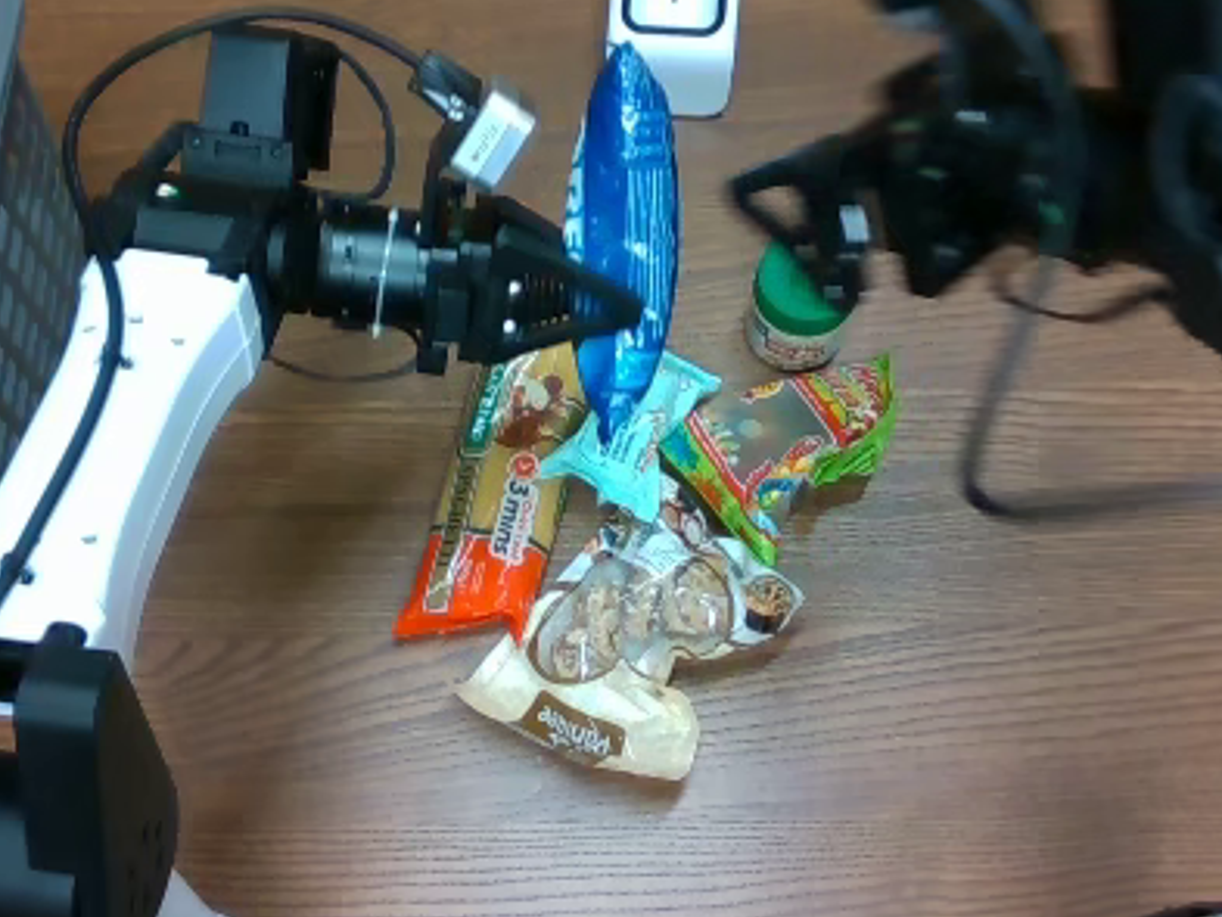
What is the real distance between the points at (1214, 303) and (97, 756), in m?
0.35
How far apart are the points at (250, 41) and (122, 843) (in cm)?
34.5
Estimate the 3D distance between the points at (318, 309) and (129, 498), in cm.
19.7
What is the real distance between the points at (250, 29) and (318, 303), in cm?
12.4
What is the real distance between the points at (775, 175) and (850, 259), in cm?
4.3
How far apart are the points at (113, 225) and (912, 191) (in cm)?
30.9
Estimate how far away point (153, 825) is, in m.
0.49
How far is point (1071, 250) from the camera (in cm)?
50.6
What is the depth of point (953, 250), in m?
0.54
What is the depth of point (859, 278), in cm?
55.0
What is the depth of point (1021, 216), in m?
0.51
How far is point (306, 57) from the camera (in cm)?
64.2
